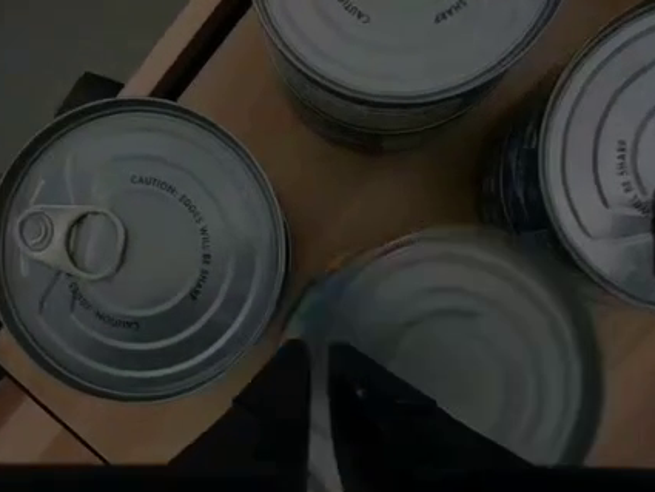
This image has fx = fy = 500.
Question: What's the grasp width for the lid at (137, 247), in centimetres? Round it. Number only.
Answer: 9

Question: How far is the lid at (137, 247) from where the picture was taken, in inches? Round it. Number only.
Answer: 6

